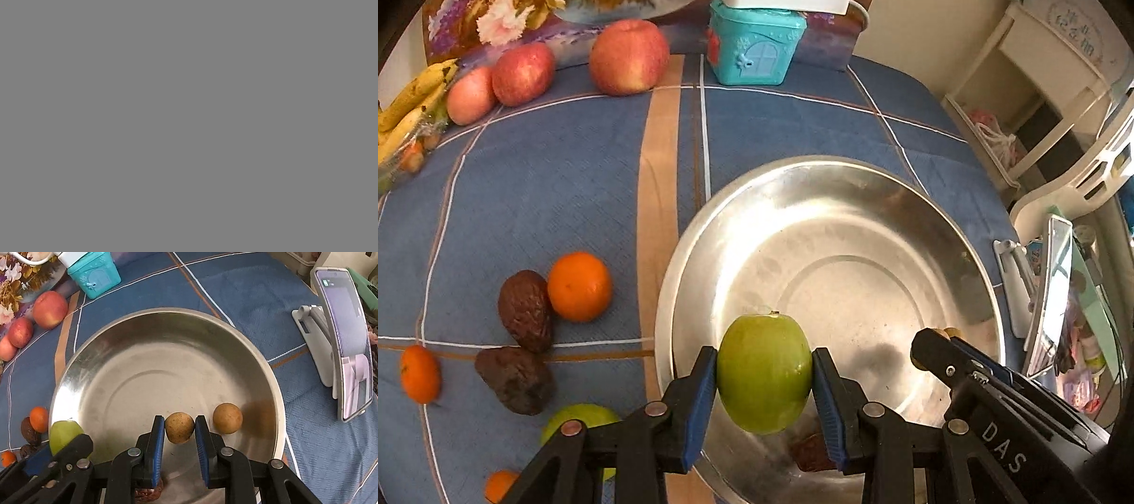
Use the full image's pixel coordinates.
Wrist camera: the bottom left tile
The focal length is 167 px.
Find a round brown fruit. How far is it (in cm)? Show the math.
Pixel: (179, 427)
Opposite edges: (177, 411), (182, 443)
Span in the image = sqrt((182 - 177)**2 + (443 - 411)**2) = 32 px
Actual span ~ 2.4 cm
Distance = focal length * actual span / span in the image = 167 * 2.4 / 32 = 12.5 cm
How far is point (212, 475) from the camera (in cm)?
6.6
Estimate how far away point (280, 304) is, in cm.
17.9
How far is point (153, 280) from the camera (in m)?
0.237
